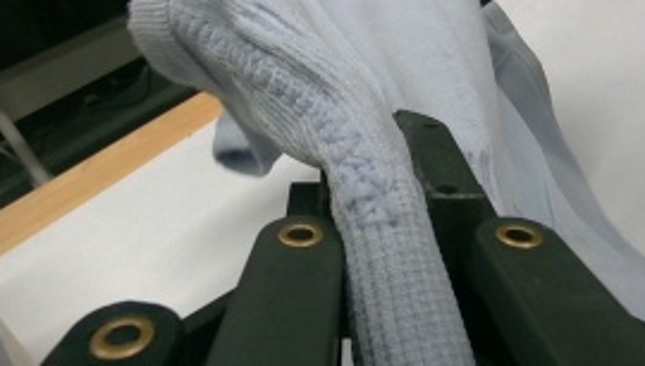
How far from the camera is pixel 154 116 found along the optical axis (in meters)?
1.939

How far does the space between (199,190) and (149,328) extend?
34.6cm

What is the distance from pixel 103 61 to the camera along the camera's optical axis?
1716 mm

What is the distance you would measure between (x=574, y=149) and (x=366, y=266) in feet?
1.047

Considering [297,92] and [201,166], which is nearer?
[297,92]

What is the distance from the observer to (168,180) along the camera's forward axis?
419mm

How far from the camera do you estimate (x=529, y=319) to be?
60mm

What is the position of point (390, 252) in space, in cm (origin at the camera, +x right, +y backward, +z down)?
(1.0, -7.9, 1.1)

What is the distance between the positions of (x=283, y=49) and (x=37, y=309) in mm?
311

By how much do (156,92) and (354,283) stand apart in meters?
2.153

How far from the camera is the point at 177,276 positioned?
335 mm

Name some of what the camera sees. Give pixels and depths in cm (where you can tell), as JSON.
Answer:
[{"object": "cloth", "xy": [316, 32]}, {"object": "ribbed hem", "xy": [400, 295], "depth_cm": 7.5}]

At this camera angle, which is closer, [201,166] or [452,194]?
[452,194]

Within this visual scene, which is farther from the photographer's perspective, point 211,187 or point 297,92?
point 211,187

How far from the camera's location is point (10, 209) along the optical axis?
18.51 inches

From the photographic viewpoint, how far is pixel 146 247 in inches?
14.23

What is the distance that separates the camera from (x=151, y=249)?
0.359m

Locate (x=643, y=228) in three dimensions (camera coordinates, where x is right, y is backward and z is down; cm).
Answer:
(18.2, -28.5, 2.6)
